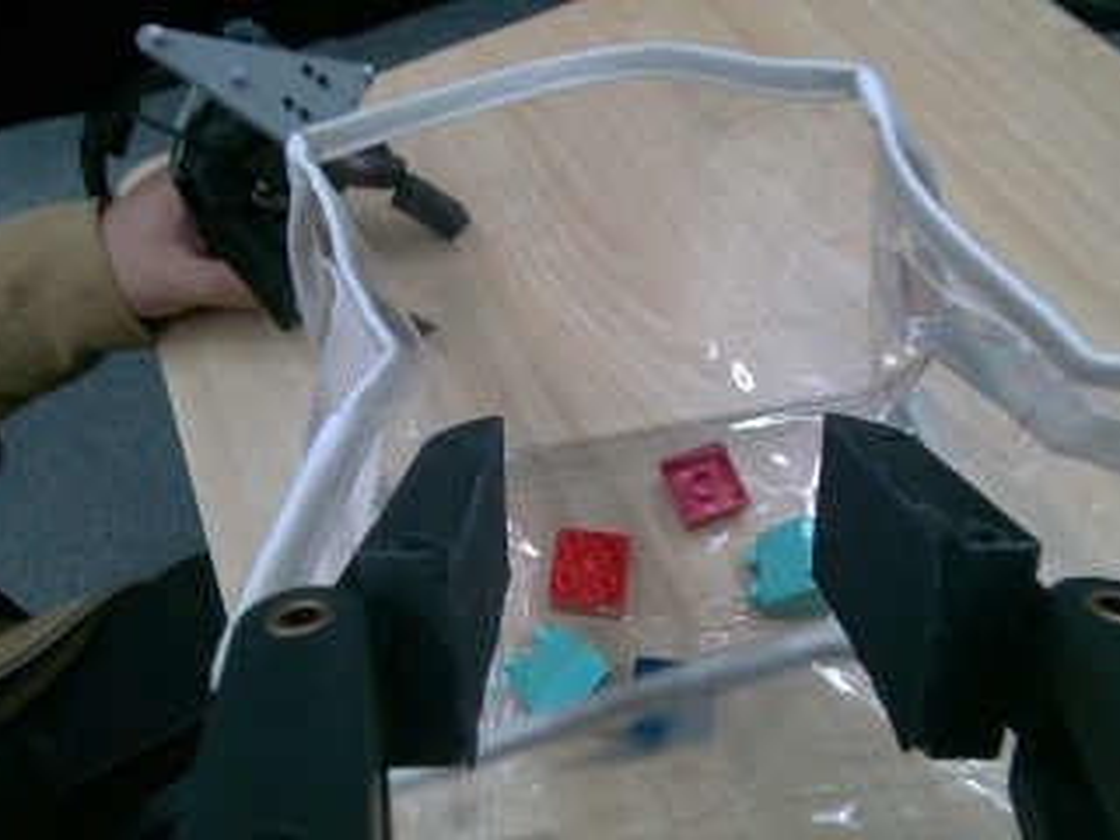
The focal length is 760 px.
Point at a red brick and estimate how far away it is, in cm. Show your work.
Location: (589, 568)
Endpoints: (589, 530), (589, 614)
Size in pixels = 614 − 530 = 84 px
Actual size ≈ 3.5 cm
Distance = focal length × actual size ÷ size in pixels = 760 × 3.5 ÷ 84 = 31.7 cm
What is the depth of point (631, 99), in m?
0.48
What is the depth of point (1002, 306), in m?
0.16
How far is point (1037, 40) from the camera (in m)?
0.48
